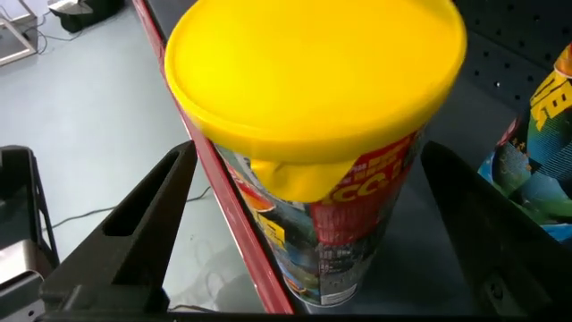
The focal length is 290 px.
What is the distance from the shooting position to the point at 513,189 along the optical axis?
0.17 m

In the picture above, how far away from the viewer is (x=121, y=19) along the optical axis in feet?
6.27

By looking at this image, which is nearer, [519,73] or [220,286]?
[519,73]

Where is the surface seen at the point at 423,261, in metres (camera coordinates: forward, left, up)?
(0.227, -0.106, -0.076)

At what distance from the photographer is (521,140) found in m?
0.17

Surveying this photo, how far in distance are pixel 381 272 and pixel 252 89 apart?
0.690 feet

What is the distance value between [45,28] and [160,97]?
1151 millimetres

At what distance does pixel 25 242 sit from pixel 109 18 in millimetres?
2022

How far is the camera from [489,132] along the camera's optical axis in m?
0.29

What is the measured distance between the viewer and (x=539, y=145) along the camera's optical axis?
0.504 ft

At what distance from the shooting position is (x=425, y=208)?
0.839 ft

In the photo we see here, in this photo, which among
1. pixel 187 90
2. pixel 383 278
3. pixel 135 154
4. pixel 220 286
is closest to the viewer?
pixel 187 90

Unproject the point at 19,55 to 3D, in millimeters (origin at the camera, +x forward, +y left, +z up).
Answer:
(1792, 1621, 653)

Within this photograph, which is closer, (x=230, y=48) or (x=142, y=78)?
(x=230, y=48)

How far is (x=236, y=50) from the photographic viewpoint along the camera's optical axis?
67 millimetres

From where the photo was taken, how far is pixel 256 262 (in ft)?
0.86

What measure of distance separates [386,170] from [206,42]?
0.05m

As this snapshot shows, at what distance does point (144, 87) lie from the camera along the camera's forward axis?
1562 mm

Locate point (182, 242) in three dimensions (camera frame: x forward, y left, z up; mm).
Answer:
(1165, 406, -316)

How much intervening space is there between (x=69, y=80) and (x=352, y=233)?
206.1 centimetres

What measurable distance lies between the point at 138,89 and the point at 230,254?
102.9 centimetres

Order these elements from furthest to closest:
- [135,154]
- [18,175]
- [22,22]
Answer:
[22,22] → [135,154] → [18,175]

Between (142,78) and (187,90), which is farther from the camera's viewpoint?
(142,78)
